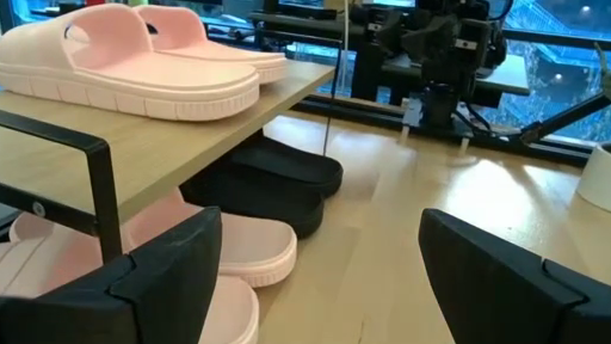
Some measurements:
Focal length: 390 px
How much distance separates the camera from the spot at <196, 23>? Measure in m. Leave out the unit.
0.408
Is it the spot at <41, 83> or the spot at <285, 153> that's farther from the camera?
spot at <285, 153>
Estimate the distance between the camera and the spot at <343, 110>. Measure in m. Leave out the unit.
0.786
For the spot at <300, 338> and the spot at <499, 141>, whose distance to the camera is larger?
spot at <499, 141>
